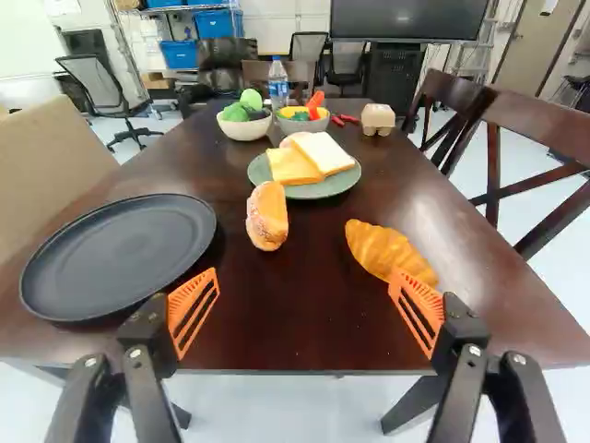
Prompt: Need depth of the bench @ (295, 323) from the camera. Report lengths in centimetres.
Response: 25.0

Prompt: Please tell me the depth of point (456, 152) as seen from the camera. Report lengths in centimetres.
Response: 68.8

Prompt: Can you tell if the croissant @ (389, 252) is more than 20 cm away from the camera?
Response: Yep

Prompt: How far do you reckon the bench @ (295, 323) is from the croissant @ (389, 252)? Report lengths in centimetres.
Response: 14.3

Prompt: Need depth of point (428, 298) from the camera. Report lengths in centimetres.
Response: 13.8

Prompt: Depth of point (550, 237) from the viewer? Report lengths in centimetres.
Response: 47.3

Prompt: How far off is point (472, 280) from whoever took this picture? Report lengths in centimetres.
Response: 28.9

